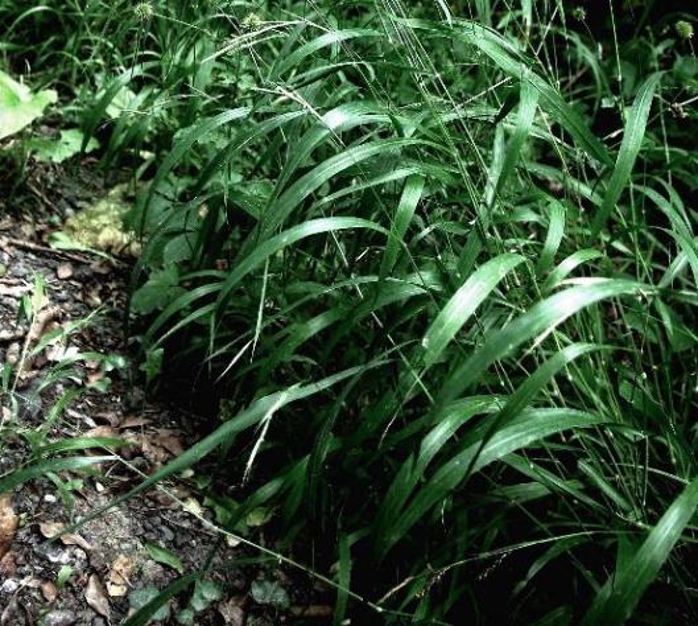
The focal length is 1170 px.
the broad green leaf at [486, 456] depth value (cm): 89.6
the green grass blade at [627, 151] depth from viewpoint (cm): 95.8
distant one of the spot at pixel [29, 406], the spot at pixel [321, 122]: spot at pixel [29, 406]
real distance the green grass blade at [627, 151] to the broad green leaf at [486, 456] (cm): 27.9
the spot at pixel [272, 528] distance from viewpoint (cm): 117.0
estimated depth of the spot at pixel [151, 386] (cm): 126.9
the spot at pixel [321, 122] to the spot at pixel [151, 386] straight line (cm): 42.5
